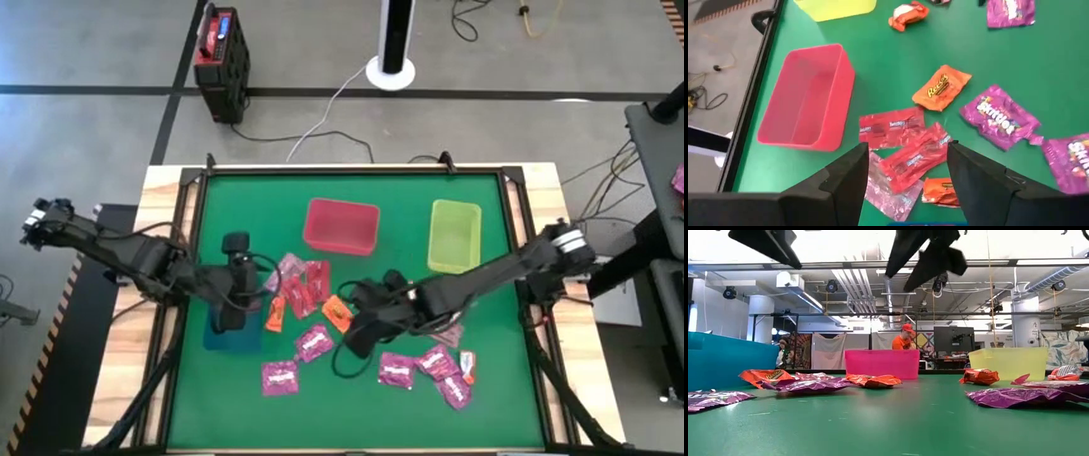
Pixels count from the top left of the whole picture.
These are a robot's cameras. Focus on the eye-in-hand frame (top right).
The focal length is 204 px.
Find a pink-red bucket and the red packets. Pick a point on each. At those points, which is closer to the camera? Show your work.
Pink-red bucket: pixel (808, 101), depth: about 40.8 cm
Red packets: pixel (904, 158), depth: about 30.0 cm
Comparison: 30.0 < 40.8
Closer: red packets
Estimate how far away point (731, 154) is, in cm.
40.5
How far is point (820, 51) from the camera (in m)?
0.371
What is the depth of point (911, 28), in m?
0.403
